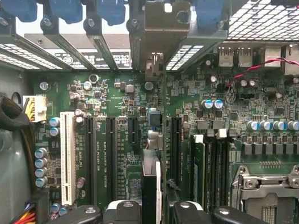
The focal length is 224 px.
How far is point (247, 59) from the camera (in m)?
0.201
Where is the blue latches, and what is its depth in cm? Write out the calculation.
Location: (102, 2)
Edge pixels: (97, 2), (123, 2)
Apparent size = 123 − 97 = 26 px
Physical size ≈ 1.1 cm
Depth = focal length × physical size ÷ apparent size = 224 × 1.1 ÷ 26 = 9.5 cm
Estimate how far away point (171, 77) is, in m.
0.215
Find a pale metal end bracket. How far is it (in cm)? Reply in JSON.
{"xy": [159, 29], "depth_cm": 10.2}
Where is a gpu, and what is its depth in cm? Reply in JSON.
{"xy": [152, 180], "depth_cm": 12.3}
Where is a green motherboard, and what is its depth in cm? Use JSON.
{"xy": [113, 104], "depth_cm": 21.5}
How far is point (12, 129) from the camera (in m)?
0.160
